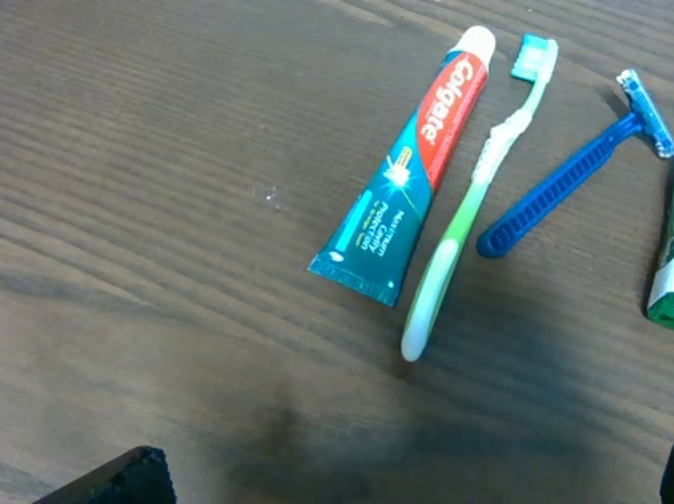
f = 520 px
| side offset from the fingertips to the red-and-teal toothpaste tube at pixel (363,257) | left by 0.015 metres |
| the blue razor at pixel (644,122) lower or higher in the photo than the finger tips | higher |
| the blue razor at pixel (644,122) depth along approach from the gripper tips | 0.177 metres |
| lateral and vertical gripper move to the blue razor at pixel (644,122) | right by 0.111 metres / up by 0.037 metres |
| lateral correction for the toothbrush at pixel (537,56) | right |
